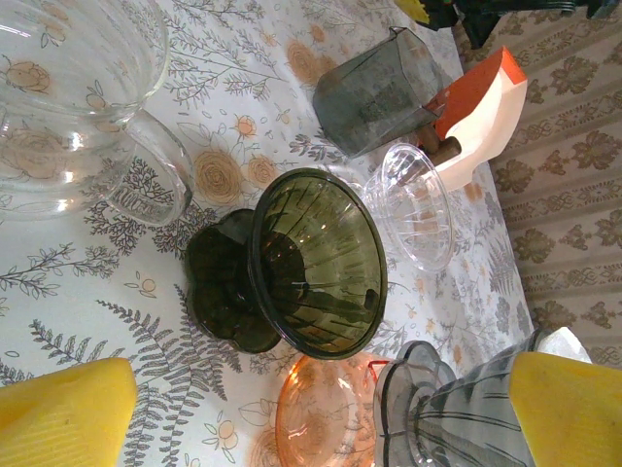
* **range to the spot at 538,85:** 27.7 inches
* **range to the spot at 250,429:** 9.5 inches
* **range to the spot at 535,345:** 6.4 inches
